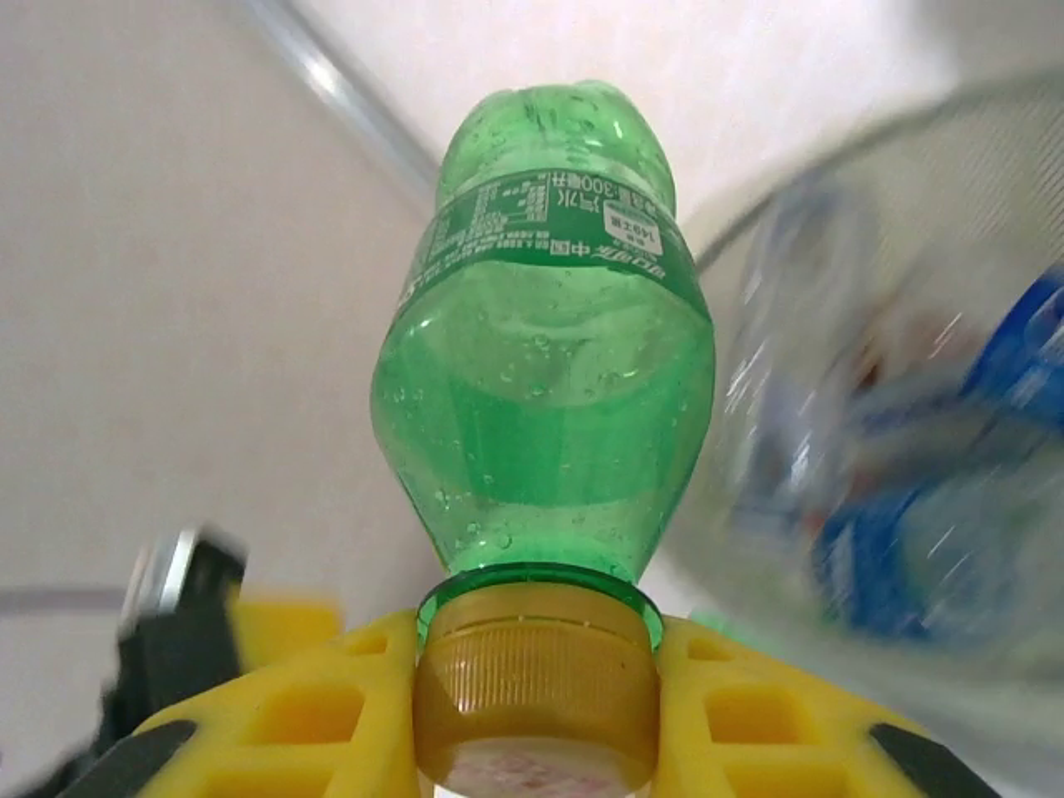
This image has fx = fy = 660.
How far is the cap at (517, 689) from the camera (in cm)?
7.3
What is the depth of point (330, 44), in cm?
67.5
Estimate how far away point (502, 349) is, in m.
0.086
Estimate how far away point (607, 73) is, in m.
0.555
